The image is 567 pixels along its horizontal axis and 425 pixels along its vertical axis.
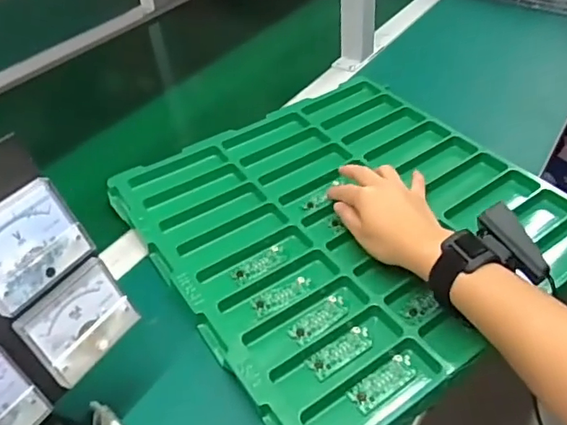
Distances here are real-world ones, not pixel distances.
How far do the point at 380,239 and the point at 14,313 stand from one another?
280 mm

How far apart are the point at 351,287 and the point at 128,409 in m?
0.204

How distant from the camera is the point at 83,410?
432mm

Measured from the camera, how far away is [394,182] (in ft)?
1.702

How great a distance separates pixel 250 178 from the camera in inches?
23.80

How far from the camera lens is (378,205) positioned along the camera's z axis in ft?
1.611

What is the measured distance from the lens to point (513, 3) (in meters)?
0.972

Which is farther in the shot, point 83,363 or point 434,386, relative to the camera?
point 434,386

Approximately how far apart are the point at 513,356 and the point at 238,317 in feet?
0.742

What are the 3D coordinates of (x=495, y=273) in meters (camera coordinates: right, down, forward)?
(0.161, 0.046, 0.403)

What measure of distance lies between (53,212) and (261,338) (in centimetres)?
19.4

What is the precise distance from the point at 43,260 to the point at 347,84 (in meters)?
0.506

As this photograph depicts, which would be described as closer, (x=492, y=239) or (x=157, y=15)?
(x=492, y=239)

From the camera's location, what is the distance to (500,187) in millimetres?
587

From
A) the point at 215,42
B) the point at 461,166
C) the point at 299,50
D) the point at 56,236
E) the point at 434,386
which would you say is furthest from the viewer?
the point at 215,42

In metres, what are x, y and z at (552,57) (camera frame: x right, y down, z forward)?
(0.423, -0.244, 0.811)

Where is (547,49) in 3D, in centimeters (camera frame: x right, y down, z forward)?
(42.6, -26.4, 83.3)

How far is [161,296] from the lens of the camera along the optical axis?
1.682 ft

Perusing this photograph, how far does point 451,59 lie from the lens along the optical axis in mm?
843

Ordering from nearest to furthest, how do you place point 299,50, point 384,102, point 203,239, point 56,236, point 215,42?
point 56,236 → point 203,239 → point 384,102 → point 299,50 → point 215,42

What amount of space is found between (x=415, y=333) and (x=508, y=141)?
0.353 meters

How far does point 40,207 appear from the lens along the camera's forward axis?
0.348 m
